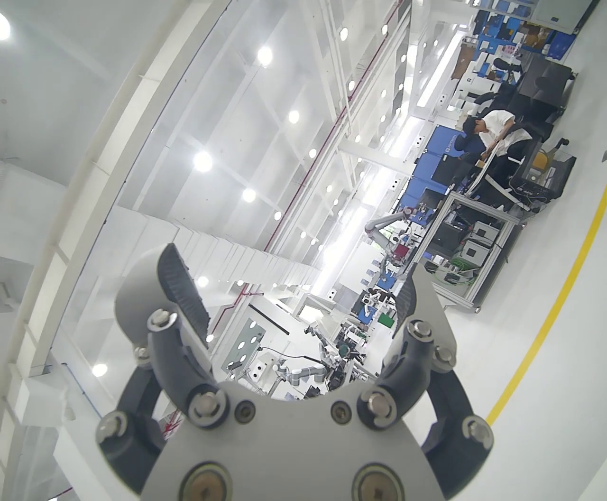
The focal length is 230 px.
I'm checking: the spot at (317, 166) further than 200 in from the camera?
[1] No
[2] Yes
2

